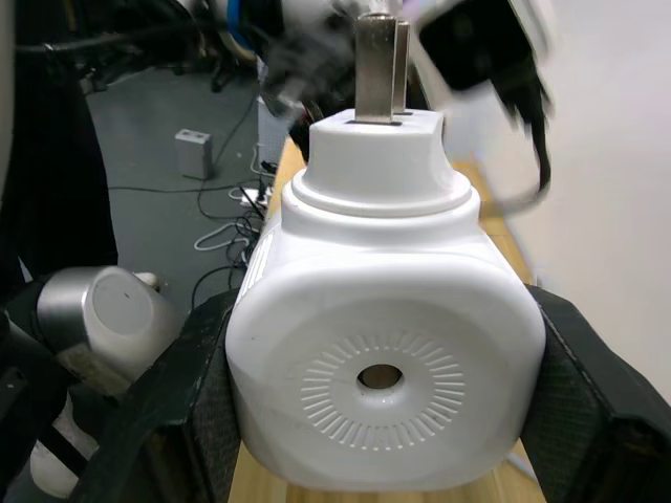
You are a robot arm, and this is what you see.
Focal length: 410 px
Input: Give me the range from the camera to pixel (36, 370).
A: 0.274 m
B: 0.531 m
Output: A: 0.274 m
Input: Which is further into the scene, pixel (214, 374) or pixel (493, 62)?
A: pixel (214, 374)
B: pixel (493, 62)
Output: B: pixel (493, 62)
Input: Taking depth into account, what's the distance between the mosquito repellent heater at pixel (383, 346) and pixel (352, 428)?
A: 0.019 m
B: 0.035 m
Output: A: 0.019 m
Input: Tell me the distance between pixel (340, 291) and pixel (493, 62).
A: 0.311 m
B: 0.144 m
Output: B: 0.144 m
